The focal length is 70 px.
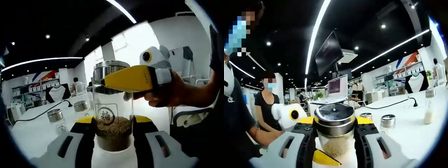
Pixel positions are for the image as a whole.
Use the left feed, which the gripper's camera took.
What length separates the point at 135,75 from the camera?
0.215 feet

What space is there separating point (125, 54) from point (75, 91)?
7.557 feet

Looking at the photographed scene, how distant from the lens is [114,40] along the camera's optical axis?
8.876 feet

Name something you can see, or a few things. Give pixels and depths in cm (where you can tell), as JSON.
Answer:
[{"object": "white table", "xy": [31, 140]}, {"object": "seasoning bottle", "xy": [113, 115], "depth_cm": 8.1}]

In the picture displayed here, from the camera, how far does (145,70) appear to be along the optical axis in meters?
0.07

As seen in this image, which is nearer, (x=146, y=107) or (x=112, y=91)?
(x=112, y=91)

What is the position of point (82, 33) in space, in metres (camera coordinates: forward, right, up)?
(2.199, -1.240, 1.951)

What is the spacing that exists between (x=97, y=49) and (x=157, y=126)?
3823 millimetres

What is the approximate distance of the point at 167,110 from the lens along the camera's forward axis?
0.19 m

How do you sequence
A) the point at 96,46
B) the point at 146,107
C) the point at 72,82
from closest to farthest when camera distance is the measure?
1. the point at 146,107
2. the point at 96,46
3. the point at 72,82

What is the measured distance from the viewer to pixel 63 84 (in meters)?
1.01

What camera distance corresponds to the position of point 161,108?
0.721 ft

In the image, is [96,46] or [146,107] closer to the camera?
[146,107]

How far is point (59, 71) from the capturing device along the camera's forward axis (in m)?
3.92

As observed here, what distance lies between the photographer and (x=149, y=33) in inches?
72.52

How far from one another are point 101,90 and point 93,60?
155.48 inches

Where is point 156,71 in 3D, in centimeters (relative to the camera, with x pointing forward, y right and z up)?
(8.3, 5.4, 1.6)

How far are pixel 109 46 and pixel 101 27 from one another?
2.933 ft
